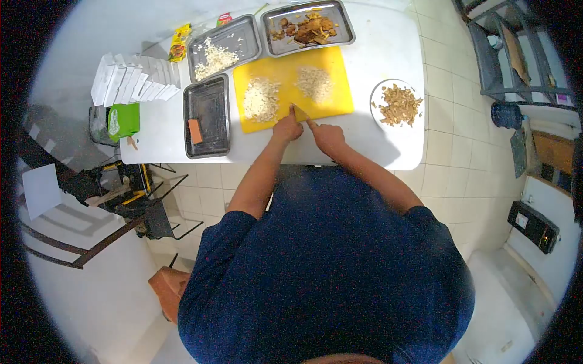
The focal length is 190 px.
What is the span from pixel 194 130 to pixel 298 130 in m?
0.49

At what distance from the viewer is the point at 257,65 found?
61.9 centimetres

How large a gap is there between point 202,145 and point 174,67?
456 millimetres

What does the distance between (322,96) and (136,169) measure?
80.22 inches

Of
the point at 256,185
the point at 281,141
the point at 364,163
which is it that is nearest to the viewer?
the point at 256,185

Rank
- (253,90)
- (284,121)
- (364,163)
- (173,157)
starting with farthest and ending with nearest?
(173,157), (253,90), (284,121), (364,163)

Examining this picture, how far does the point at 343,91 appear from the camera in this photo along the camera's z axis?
63.9cm

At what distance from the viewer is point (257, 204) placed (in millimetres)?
376

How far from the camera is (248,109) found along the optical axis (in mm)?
662

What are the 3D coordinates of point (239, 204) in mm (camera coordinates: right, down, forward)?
(-132, 48, 379)

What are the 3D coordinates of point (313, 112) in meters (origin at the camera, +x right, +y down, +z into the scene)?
(0.042, -0.256, 0.665)

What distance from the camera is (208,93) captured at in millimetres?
666

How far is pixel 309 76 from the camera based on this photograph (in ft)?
2.00

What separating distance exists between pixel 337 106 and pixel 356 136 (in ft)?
0.46

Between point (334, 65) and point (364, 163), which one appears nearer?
point (364, 163)

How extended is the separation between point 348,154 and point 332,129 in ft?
0.34

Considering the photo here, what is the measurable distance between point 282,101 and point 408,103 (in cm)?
49.7

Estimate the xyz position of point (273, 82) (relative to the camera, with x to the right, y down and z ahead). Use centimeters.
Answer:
(-11.1, -38.2, 64.0)

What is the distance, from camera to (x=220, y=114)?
695 millimetres

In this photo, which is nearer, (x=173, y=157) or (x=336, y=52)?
(x=336, y=52)

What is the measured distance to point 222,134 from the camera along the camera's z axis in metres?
0.72

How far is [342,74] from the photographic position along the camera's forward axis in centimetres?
62.5

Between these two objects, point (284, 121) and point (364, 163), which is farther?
point (284, 121)
